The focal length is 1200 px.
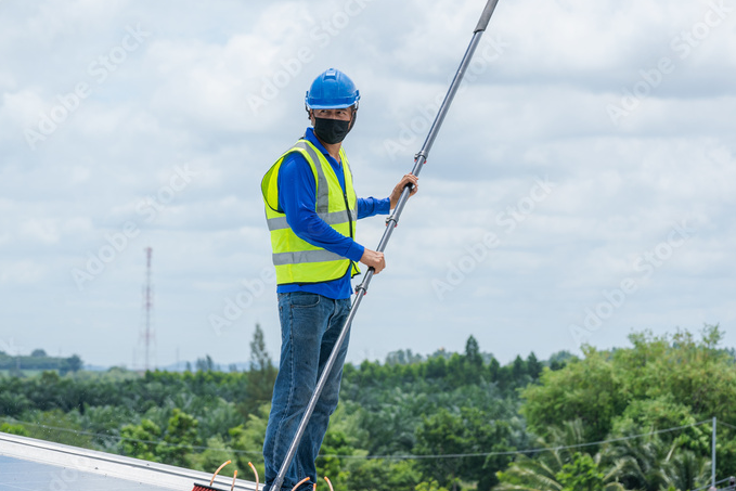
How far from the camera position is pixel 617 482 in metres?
57.5

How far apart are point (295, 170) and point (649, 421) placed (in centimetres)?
6068

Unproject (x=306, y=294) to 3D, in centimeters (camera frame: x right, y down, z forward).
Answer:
(-35, 28, 685)

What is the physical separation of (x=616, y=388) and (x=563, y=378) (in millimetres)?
4091

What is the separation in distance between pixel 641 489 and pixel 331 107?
188 feet

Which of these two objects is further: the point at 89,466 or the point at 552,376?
the point at 552,376

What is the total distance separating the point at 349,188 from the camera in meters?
7.05

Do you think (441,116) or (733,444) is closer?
(441,116)

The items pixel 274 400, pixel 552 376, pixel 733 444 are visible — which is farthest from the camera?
pixel 552 376

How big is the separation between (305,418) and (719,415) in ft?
217

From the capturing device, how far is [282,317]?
6.93 metres

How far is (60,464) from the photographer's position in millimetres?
7819

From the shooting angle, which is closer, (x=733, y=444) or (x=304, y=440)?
(x=304, y=440)

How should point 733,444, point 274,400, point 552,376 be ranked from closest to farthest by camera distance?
point 274,400
point 733,444
point 552,376

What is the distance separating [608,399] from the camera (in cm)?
7434

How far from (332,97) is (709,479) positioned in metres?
55.4

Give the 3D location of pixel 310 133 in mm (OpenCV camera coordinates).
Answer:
(-331, -643, 6941)

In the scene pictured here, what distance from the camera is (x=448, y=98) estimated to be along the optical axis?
25.1 feet

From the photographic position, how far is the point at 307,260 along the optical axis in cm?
684

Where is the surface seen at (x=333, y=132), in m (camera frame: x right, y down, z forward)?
(-0.20, -0.65, 6.91)

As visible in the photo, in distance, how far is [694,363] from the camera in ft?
242

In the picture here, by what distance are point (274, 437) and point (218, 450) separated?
61987 mm

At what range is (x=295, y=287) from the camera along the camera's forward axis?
270 inches
